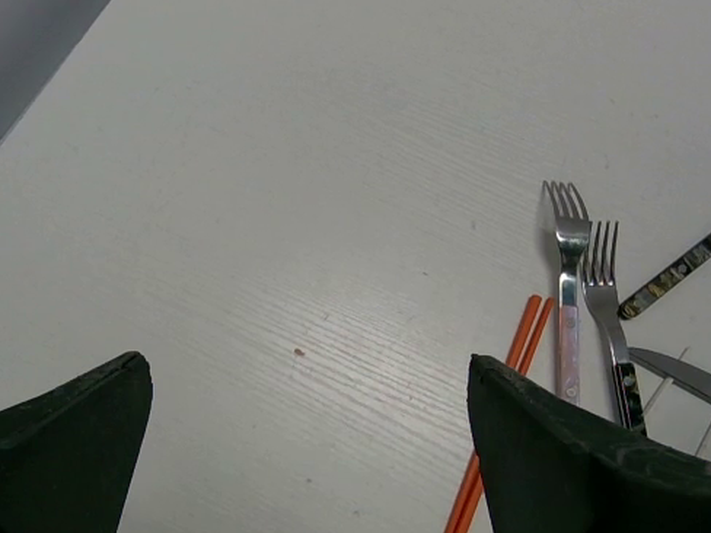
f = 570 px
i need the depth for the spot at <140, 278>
36.8 centimetres
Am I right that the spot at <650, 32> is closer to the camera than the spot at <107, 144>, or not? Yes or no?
No
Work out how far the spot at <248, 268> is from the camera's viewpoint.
37.9 centimetres
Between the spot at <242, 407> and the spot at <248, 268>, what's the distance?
9.1 centimetres
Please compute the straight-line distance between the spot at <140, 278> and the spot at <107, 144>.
10.4 centimetres
